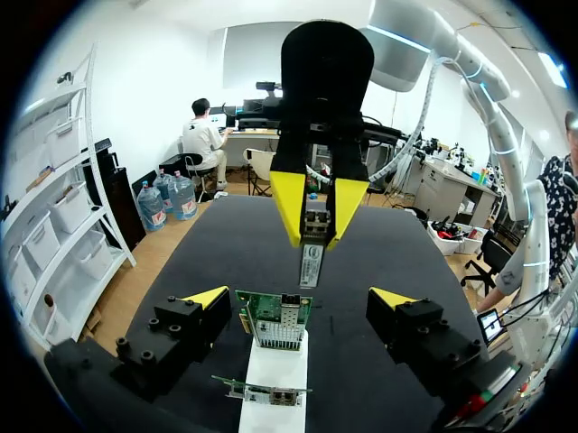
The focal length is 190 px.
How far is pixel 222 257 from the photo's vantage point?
377 mm

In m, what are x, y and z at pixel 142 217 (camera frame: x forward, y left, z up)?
(1.427, 1.553, 0.028)

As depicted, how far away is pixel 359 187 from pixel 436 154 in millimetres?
2331

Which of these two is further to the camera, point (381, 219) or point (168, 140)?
point (168, 140)

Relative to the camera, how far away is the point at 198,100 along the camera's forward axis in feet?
5.061

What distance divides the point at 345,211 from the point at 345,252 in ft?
1.102

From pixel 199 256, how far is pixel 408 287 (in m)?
0.452

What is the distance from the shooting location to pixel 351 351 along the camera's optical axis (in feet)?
0.748

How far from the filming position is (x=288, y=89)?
126mm

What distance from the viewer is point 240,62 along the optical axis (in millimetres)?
2079

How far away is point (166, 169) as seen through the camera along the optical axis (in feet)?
5.805

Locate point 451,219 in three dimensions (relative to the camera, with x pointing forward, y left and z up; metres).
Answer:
(1.573, -1.663, 0.011)

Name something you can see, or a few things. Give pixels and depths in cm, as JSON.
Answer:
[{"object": "optical module", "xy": [313, 244], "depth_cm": 10.8}]

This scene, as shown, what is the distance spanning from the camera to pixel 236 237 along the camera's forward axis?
1.428ft

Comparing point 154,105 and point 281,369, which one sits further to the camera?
point 154,105

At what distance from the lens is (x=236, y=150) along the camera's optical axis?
2.817 m

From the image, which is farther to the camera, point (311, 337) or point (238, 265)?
point (238, 265)

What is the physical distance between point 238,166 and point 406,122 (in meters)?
2.862
